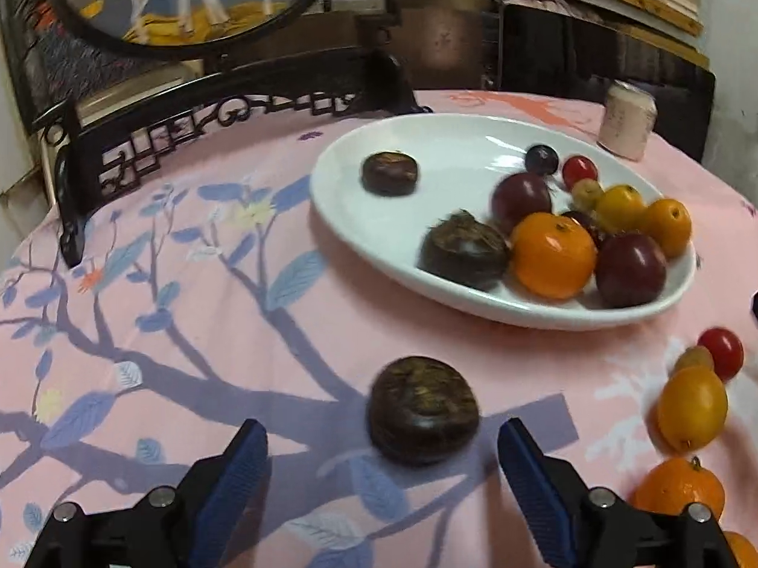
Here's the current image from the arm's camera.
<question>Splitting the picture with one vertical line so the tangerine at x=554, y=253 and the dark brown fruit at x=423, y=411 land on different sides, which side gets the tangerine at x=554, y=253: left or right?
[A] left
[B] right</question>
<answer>[B] right</answer>
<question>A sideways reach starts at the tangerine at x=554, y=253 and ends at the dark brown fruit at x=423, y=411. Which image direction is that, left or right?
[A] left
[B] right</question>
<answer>[A] left</answer>
